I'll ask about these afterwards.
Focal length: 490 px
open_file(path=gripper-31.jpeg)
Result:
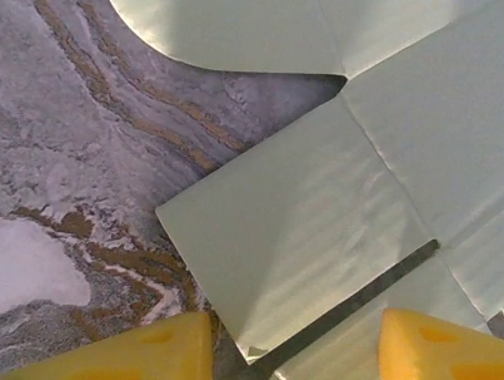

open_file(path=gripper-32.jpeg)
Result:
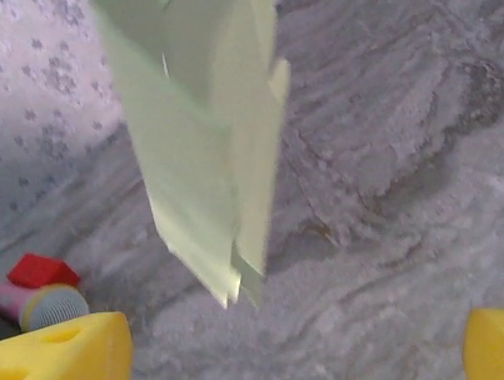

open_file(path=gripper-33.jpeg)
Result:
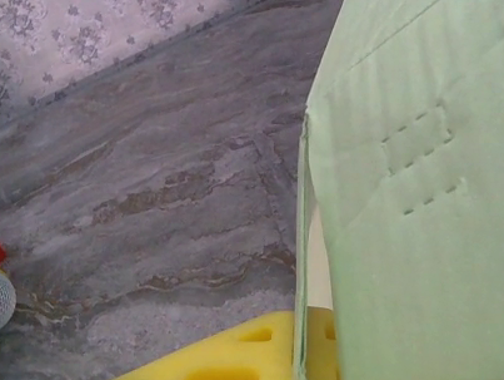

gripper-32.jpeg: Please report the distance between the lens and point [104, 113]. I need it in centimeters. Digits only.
67.8
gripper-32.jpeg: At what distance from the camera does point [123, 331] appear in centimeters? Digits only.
9.5
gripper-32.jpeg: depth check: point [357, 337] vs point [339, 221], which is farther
point [339, 221]
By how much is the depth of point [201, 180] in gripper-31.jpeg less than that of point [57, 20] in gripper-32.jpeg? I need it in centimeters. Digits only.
50.2
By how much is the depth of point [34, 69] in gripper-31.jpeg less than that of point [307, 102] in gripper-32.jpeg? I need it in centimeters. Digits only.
46.6
